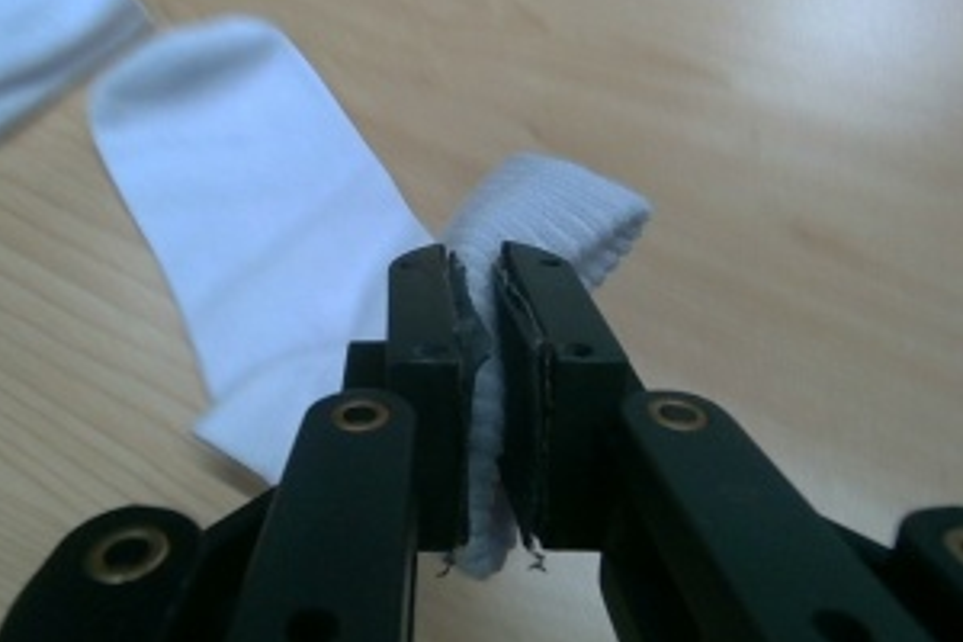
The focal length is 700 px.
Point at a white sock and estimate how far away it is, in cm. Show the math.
Position in the image: (261, 194)
Edges: (166, 275), (400, 194)
Span in pixels = √((400 − 166)² + (275 − 194)²) = 248 px
Physical span ≈ 8.2 cm
Depth = focal length × physical span / span in pixels = 700 × 8.2 / 248 = 23.1 cm
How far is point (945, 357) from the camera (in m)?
0.197
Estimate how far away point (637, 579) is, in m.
0.068
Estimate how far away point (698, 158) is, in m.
0.237
